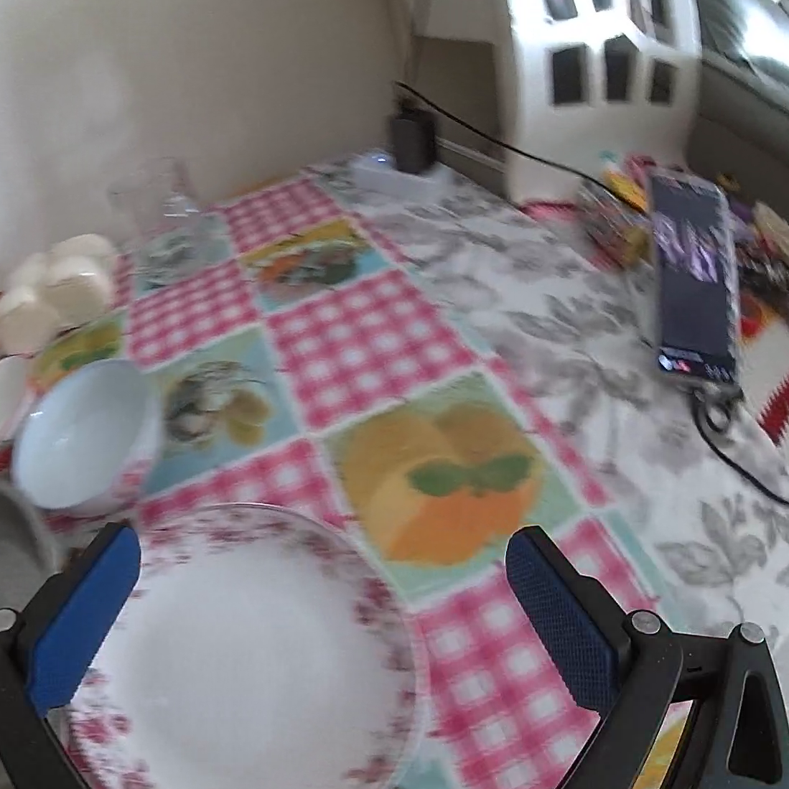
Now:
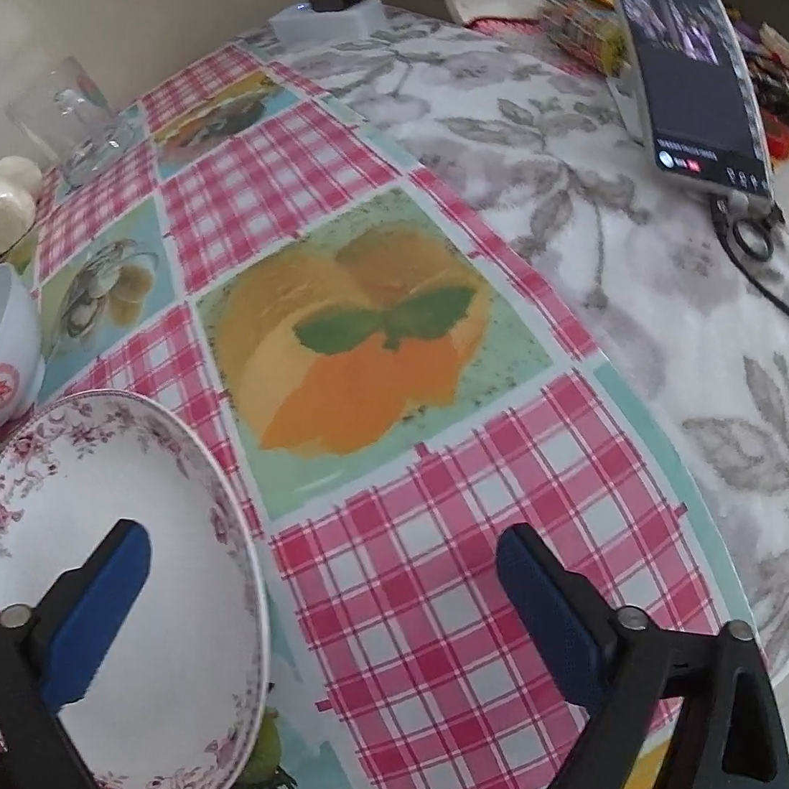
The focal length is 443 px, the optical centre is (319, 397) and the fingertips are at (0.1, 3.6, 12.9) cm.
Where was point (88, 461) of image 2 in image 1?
[225, 557]
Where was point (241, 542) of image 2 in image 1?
[395, 624]
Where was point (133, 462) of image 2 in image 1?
[273, 562]
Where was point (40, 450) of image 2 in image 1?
[174, 542]
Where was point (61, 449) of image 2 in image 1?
[197, 544]
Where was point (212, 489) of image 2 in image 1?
[364, 588]
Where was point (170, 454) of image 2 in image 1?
[318, 560]
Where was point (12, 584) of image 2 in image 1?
[121, 650]
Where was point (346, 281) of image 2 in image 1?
[443, 443]
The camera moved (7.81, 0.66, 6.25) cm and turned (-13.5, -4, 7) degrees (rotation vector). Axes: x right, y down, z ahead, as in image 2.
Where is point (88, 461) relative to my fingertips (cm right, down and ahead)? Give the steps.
Same point in image 1: (225, 557)
Lens distortion: too large to triangulate
Estimated depth ~ 18.0 cm
Right of the camera ~ -10.5 cm
Down from the camera ~ 2.9 cm
From the fingertips = (right, down, depth) - fingertips = (-10.5, 2.9, 18.0) - (0.1, 3.6, 12.9) = (-10.6, -0.7, 5.1) cm
Would the fingertips close on that exact spot? no
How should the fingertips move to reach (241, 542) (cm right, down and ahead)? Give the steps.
Same point in image 1: (395, 624)
Lens distortion: too large to triangulate
Estimated depth ~ 12.3 cm
Right of the camera ~ -2.3 cm
Down from the camera ~ 4.2 cm
From the fingertips = (right, down, depth) - fingertips = (-2.3, 4.2, 12.3) - (0.1, 3.6, 12.9) = (-2.4, 0.6, -0.6) cm
Would the fingertips close on that exact spot? maybe
